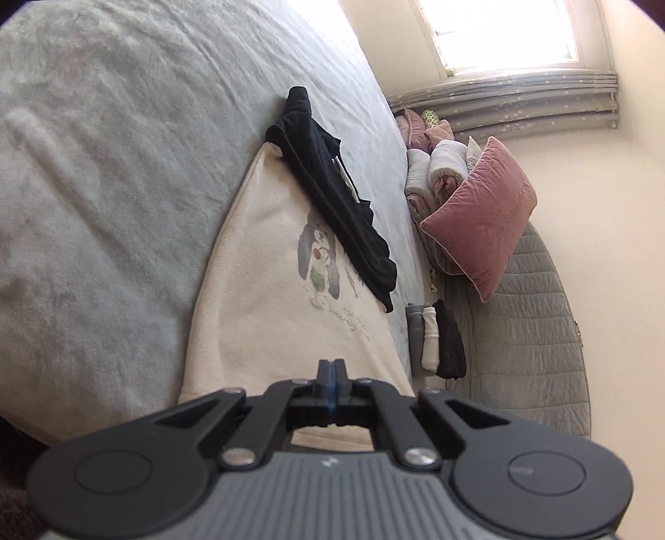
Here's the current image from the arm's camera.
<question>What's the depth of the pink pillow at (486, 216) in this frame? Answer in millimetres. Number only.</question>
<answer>1052</answer>
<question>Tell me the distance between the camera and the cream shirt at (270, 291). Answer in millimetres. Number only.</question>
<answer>290</answer>
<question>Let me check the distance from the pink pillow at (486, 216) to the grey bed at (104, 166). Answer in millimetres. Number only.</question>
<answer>1190</answer>
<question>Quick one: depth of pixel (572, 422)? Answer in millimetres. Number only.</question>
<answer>852</answer>
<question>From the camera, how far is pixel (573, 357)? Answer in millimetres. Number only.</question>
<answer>1008</answer>
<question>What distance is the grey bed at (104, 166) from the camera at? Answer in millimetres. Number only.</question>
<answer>142</answer>
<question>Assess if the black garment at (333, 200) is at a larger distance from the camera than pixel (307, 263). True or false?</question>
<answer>True.</answer>
